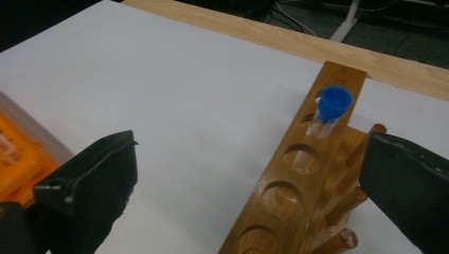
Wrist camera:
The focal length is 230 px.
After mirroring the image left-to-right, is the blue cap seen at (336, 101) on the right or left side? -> left
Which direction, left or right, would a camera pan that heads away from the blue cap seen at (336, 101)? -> left
